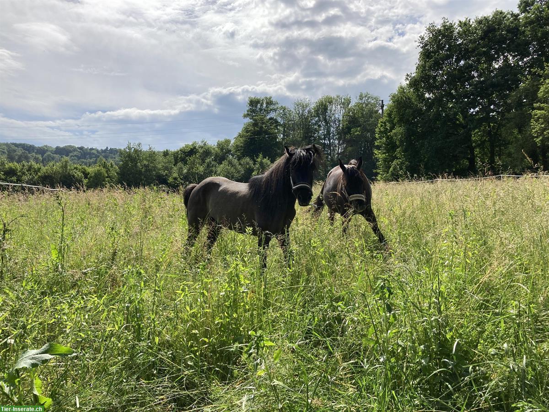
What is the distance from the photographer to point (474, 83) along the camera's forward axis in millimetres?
25266

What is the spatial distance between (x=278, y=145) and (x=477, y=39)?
37.5 m

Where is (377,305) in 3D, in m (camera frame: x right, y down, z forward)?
(0.71, 0.69, 1.84)

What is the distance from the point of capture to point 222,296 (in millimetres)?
2307

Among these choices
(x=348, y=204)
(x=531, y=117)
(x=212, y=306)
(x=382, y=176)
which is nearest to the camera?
(x=212, y=306)

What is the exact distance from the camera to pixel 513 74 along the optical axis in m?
24.5

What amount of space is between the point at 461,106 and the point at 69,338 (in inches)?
1277

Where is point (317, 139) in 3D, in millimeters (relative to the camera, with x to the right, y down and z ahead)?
(9889, -15282, 61375)

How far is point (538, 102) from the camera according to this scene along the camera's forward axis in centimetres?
2183

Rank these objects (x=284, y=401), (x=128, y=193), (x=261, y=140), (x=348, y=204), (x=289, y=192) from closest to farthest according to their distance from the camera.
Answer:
1. (x=284, y=401)
2. (x=289, y=192)
3. (x=348, y=204)
4. (x=128, y=193)
5. (x=261, y=140)

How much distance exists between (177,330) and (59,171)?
64827 millimetres

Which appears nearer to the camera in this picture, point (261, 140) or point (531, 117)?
point (531, 117)

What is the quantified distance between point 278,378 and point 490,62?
1415 inches

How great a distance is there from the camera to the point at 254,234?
4566mm

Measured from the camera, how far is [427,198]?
6.64 metres

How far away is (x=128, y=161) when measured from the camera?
48.2m

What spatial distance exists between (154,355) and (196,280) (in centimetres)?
105

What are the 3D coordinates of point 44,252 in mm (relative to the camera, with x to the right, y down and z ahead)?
(-3189, 637, 3676)

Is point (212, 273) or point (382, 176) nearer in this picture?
point (212, 273)

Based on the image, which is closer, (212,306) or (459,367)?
(459,367)

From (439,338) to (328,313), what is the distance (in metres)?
0.91

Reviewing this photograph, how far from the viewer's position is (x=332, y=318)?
2.40 meters

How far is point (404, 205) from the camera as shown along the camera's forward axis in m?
6.48
